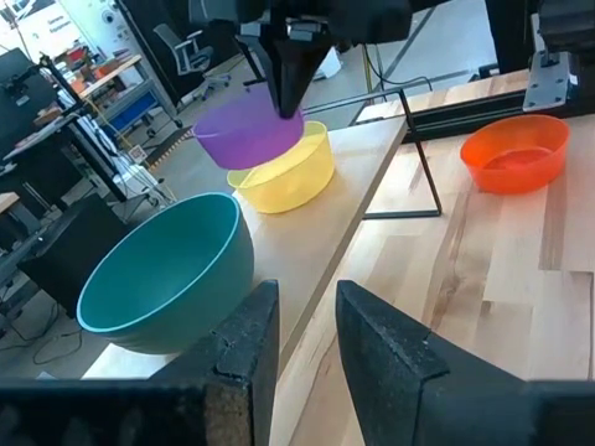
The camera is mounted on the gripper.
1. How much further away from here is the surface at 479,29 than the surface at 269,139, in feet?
9.3 ft
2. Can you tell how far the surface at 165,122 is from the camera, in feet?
17.1 ft
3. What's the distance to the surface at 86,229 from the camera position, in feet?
7.7 ft
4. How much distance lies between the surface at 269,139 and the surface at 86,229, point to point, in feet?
7.7 ft
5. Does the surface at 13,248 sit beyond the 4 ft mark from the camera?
yes
